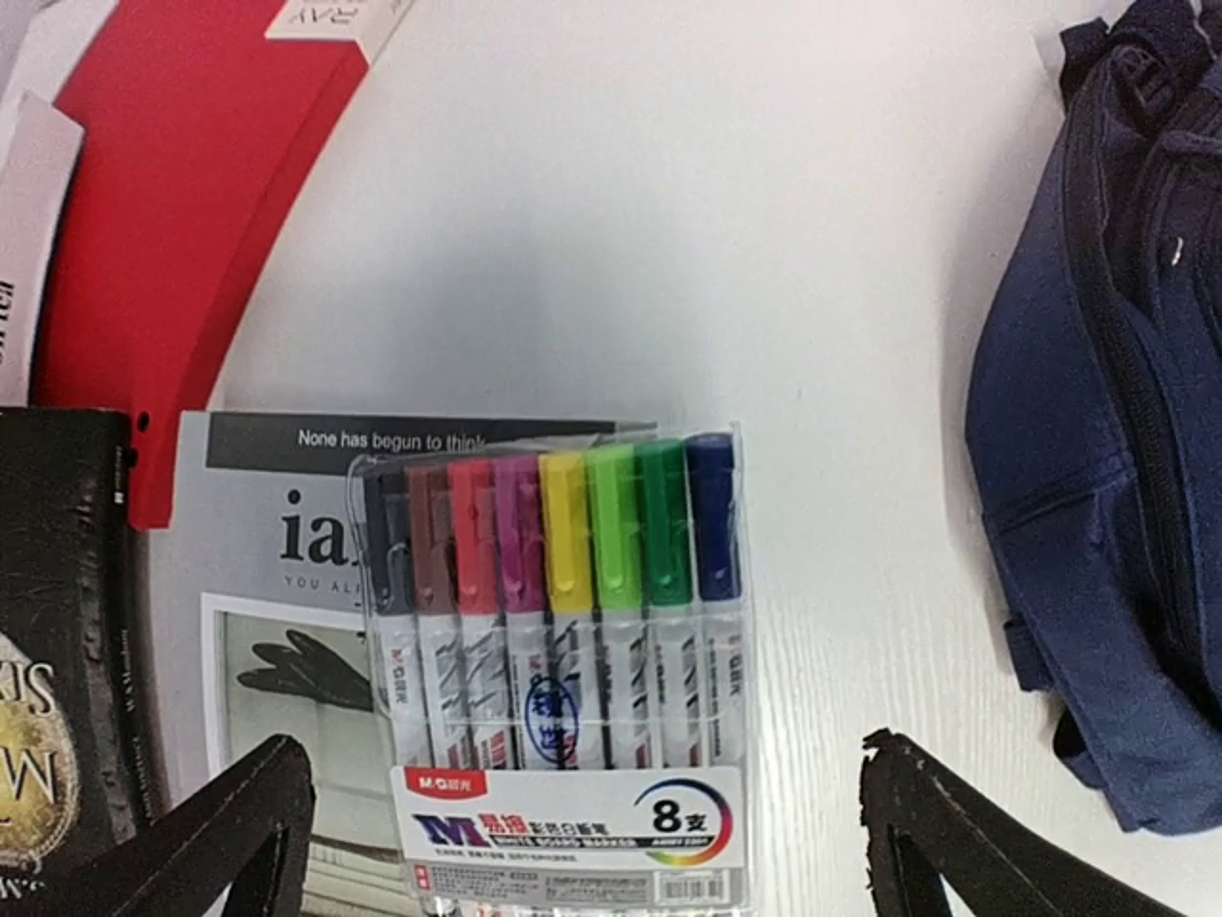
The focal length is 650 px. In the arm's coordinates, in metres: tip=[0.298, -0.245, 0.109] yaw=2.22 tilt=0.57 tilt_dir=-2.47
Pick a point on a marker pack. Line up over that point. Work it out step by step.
Marker pack: at (558, 610)
Spot straight below the gripper: (601, 687)
Error right in the image ~ -0.010 m
Error up in the image ~ 0.019 m
Image right, in the arm's axes = (cos(yaw), sin(yaw)) = (cos(2.22), sin(2.22)) = (-0.605, 0.797)
Image up, in the arm's axes = (-sin(yaw), cos(yaw)) = (-0.797, -0.605)
Move = error right * image right + error up * image up = -0.010 * (-0.605, 0.797) + 0.019 * (-0.797, -0.605) = (-0.009, -0.019) m
Target = tip + move = (0.298, -0.245) + (-0.009, -0.019) = (0.289, -0.264) m
Distance to move = sqrt((-0.009)**2 + (-0.019)**2) = 0.021 m
Already lined up (within 0.02 m)? 0.021 >= 0.02, so no
